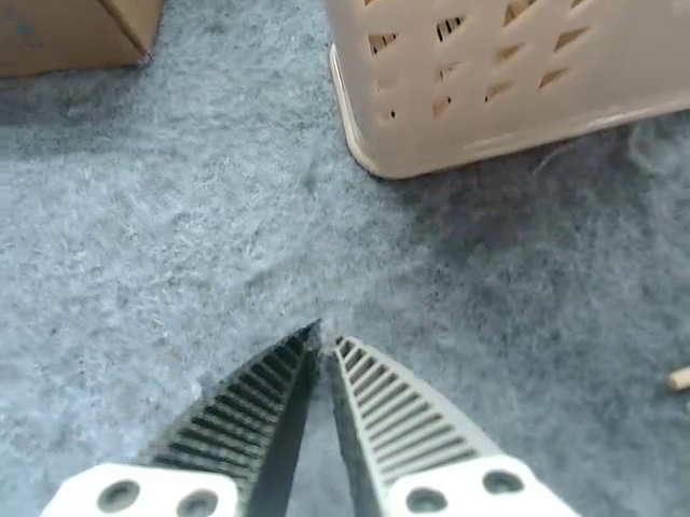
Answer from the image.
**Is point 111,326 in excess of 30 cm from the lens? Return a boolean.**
false

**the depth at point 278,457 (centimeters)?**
9.4 cm.

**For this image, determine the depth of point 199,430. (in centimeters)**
Maybe 9.0 cm.

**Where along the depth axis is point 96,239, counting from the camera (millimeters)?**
Point 96,239 sits about 184 mm away.

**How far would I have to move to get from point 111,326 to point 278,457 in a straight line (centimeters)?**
10.5 cm or so.

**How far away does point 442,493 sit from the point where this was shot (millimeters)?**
Approximately 72 mm.

